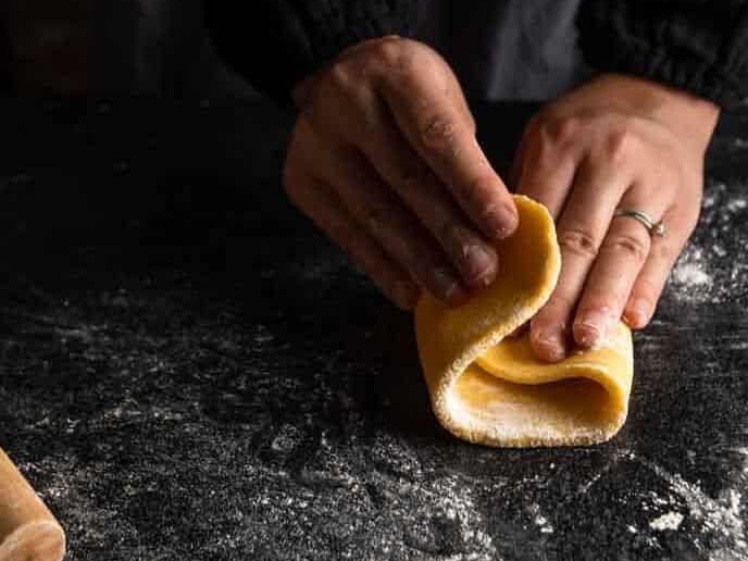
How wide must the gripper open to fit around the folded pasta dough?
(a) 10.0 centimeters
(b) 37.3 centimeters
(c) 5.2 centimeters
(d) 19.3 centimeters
a

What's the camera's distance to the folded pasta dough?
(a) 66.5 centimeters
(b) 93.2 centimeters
b

